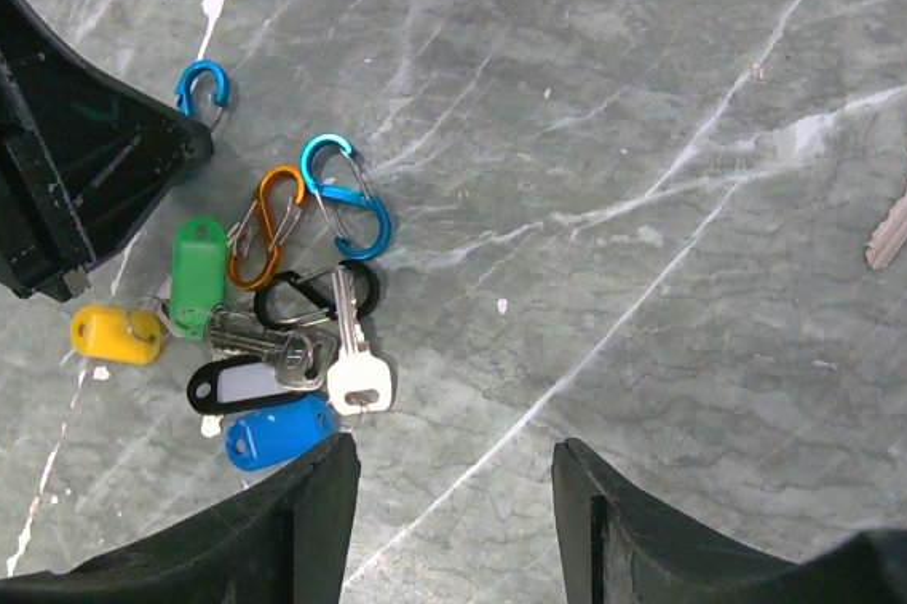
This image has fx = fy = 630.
For reaching the yellow tag seen at (126, 336), does the green tag seen at (201, 243) go up or down in the picture? Answer: down
Should the green tag seen at (201, 243) be slid right or left to be centred horizontally, assuming the camera doesn't move? Answer: right
